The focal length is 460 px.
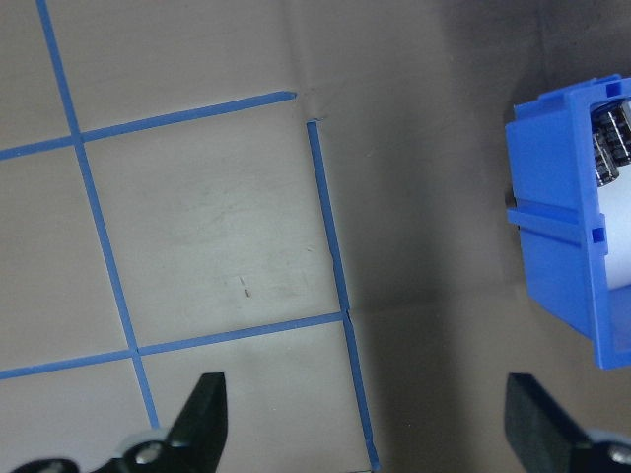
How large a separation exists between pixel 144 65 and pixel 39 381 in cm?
37.6

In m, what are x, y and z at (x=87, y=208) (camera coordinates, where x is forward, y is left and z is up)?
(0.487, 0.248, 0.031)

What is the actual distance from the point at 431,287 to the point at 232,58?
1.028ft

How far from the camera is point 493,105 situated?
0.46 metres

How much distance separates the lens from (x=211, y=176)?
1.565 ft

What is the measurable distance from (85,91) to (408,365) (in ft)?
1.47

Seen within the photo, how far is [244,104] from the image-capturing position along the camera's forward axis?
46.3 centimetres

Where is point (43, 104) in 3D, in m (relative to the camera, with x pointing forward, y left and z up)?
(0.470, 0.285, 0.136)

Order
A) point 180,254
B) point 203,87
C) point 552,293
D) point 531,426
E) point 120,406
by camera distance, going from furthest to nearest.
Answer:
point 120,406 > point 180,254 > point 203,87 > point 552,293 > point 531,426

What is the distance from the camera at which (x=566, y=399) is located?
1.664ft

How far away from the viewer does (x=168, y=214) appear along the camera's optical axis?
486 millimetres

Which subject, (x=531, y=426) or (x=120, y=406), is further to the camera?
(x=120, y=406)

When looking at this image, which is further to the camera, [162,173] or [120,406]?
[120,406]

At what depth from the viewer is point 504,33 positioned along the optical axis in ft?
1.46

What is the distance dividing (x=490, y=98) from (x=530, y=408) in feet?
1.30

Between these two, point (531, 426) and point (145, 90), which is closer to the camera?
point (531, 426)

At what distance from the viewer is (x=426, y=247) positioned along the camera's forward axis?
19.02 inches

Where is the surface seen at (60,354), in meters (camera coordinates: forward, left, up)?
(0.517, 0.294, -0.133)

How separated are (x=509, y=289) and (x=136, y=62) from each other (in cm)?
45.2

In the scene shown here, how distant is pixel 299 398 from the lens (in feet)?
1.70

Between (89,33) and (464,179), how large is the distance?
16.04 inches

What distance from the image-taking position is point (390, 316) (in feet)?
1.63

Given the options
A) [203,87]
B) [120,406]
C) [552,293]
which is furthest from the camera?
[120,406]
